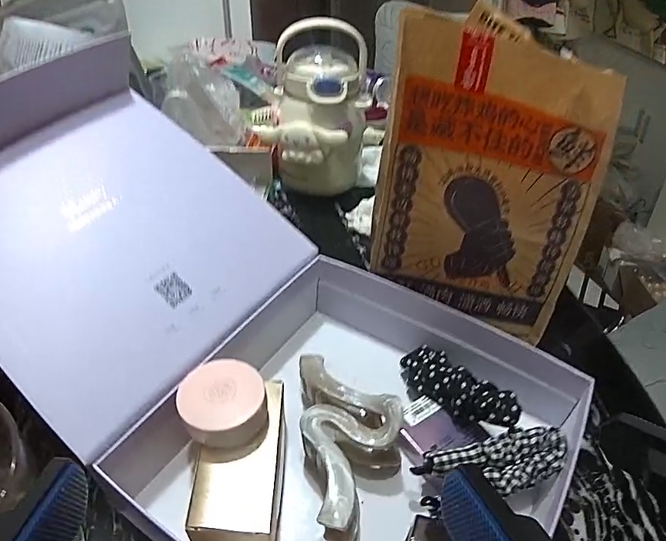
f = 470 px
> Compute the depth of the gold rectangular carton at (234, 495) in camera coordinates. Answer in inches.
Roughly 8.6 inches.
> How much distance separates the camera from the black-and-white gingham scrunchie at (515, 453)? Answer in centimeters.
That's 24.8 centimeters.
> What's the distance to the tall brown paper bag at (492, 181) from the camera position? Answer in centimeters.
Looks like 29.9 centimeters.
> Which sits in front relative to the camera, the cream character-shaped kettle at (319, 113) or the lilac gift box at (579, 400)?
Pretty sure it's the lilac gift box.
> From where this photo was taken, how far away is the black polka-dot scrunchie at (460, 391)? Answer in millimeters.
Around 279 millimeters.
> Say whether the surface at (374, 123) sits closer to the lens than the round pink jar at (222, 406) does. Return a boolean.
False
